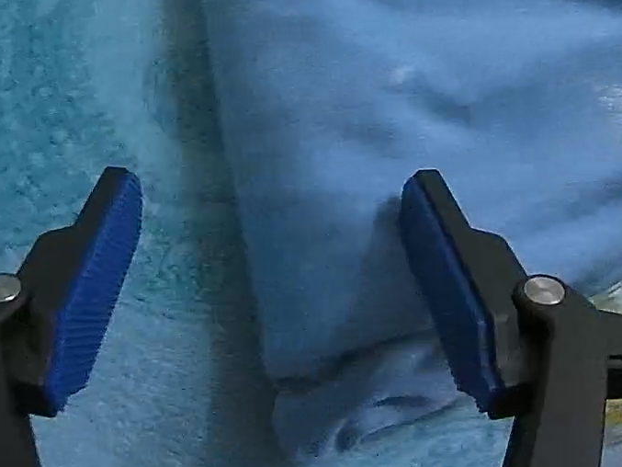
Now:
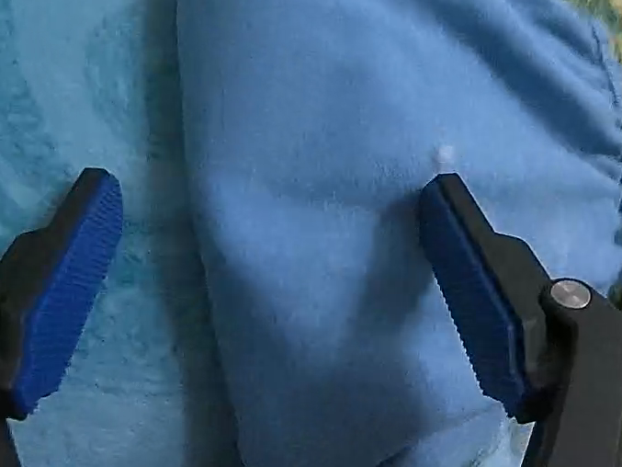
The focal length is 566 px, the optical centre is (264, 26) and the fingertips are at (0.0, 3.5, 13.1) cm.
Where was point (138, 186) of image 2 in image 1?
[189, 168]
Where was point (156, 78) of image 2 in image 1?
[199, 95]
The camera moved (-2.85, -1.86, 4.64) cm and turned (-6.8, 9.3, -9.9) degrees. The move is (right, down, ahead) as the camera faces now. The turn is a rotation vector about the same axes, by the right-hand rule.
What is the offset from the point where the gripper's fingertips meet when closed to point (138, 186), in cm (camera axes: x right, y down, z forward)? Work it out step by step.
In image 1: (189, 168)
Lens distortion: small
Without the rotation = (189, 168) rotated by (6.8, -9.3, 9.9) degrees = (77, 79)
Shift in y = 79 − 186 = -107 px
Pixels from centre = 79 − 26 = 53 px
Depth = (focal length × move down − pixels from centre × move ahead) / shift = (566 × (-1.86) − 53 × 4.64) / (-107) = (-1052.76 − 245.92) / (-107) = -1298.68 / (-107) = 12.1 cm
Right of the camera ≈ -2.8 cm
Down from the camera ≈ 3.6 cm
From the fingertips = (right, down, depth) − fingertips = (-2.8, 3.6, 12.1) − (0.0, 3.5, 13.1) = (-2.8, 0.1, -1.0) cm
Between the fingers? maybe
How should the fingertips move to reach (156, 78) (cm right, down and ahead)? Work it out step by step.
In image 1: (199, 95)
Lens distortion: small
Without the rotation = (199, 95) rotated by (6.8, -9.3, 9.9) degrees = (99, 8)
Shift in y = 8 − 78 = -70 px
Pixels from centre = 8 − 26 = -18 px
Depth = (focal length × move down − pixels from centre × move ahead) / shift = (566 × (-1.86) − (-18) × 4.64) / (-70) = (-1052.76 − (-83.52)) / (-70) = -969.24 / (-70) = 13.8 cm
Right of the camera = (x − centre x) × depth / focal length = (156 − 264) × 13.8 / 566 = -2.6 cm
Down from the camera = (y − centre y) × depth / focal length = (78 − 26) × 13.8 / 566 = 1.3 cm
From the fingertips = (right, down, depth) − fingertips = (-2.6, 1.3, 13.8) − (0.0, 3.5, 13.1) = (-2.6, -2.2, 0.7) cm
Between the fingers? no
